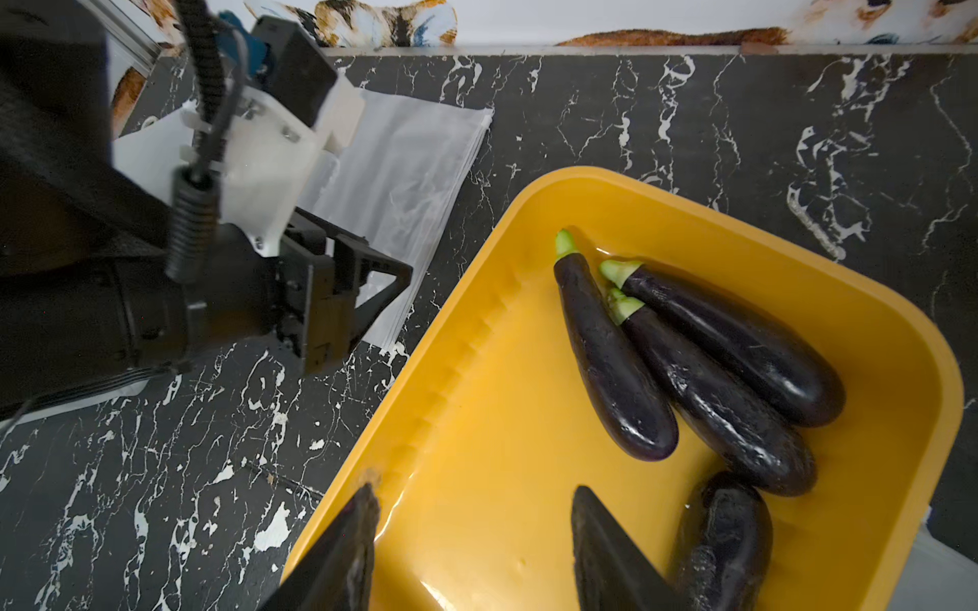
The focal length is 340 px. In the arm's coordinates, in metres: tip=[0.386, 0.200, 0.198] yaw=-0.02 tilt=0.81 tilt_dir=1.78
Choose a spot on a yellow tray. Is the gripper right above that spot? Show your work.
Yellow tray: at (501, 449)
Where the gripper would land: (530, 457)
Offset right in the image: about -0.021 m
Offset up in the image: about 0.005 m
Image right, in the arm's axes = (cos(yaw), sin(yaw)) = (cos(-0.02), sin(-0.02)) = (1.000, -0.020)
Image up, in the arm's axes = (-sin(yaw), cos(yaw)) = (0.020, 1.000)
Move = offset right * image right + offset up * image up = -0.021 * (1.000, -0.020) + 0.005 * (0.020, 1.000) = (-0.021, 0.005) m
New position = tip + move = (0.386, 0.200) + (-0.021, 0.005) = (0.365, 0.205) m
Length of the move = sqrt((-0.021)^2 + 0.005^2) = 0.022 m
Lined up (within 0.02 m)? 0.022 >= 0.02, so no
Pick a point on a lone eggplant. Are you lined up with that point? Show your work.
Lone eggplant: at (725, 539)
Where the gripper would land: (530, 457)
Offset right in the image: about 0.111 m
Offset up in the image: about -0.035 m
Image right, in the arm's axes = (cos(yaw), sin(yaw)) = (cos(-0.02), sin(-0.02)) = (1.000, -0.020)
Image up, in the arm's axes = (-sin(yaw), cos(yaw)) = (0.020, 1.000)
Move = offset right * image right + offset up * image up = 0.111 * (1.000, -0.020) + (-0.035) * (0.020, 1.000) = (0.110, -0.037) m
New position = tip + move = (0.386, 0.200) + (0.110, -0.037) = (0.496, 0.163) m
Length of the move = sqrt(0.110^2 + (-0.037)^2) = 0.116 m
Lined up (within 0.02 m)? 0.116 >= 0.02, so no
